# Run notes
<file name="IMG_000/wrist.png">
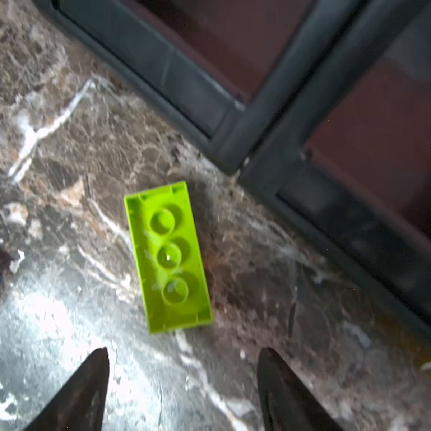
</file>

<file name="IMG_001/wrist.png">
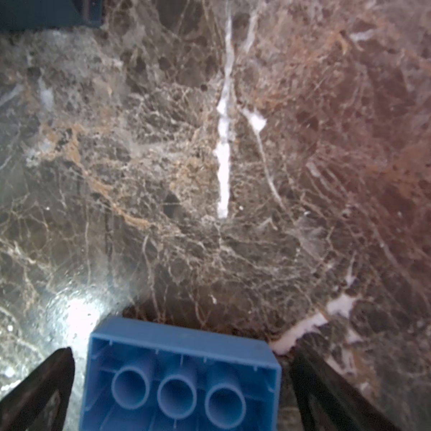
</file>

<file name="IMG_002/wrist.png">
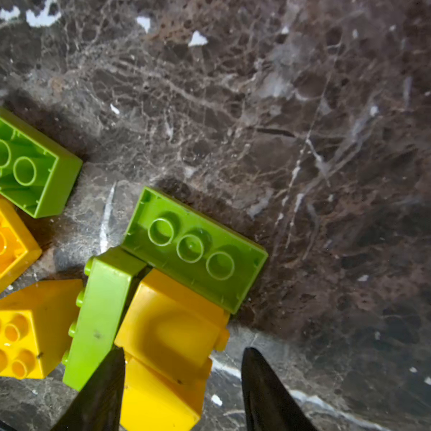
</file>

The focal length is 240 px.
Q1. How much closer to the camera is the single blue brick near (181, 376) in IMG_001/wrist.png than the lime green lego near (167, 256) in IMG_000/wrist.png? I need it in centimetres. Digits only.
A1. 3.8

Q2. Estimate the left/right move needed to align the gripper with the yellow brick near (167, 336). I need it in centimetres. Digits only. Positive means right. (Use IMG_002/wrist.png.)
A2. -0.5

